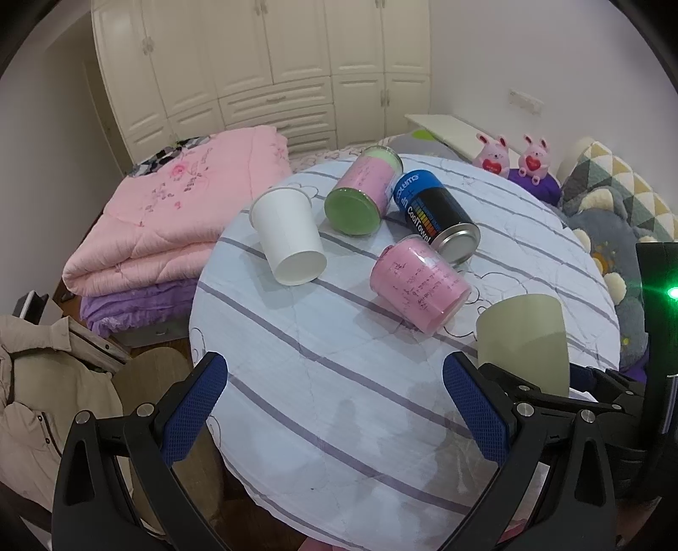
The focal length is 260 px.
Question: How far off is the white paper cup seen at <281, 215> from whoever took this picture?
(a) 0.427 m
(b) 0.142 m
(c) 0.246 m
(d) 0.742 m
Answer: c

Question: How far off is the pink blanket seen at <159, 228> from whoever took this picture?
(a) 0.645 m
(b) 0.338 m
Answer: a

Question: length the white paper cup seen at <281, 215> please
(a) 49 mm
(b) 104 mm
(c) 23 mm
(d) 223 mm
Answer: b

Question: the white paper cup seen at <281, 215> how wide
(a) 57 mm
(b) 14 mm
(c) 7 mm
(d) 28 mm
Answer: a

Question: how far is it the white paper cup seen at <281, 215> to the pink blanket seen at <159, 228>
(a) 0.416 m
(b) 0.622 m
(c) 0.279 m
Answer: b

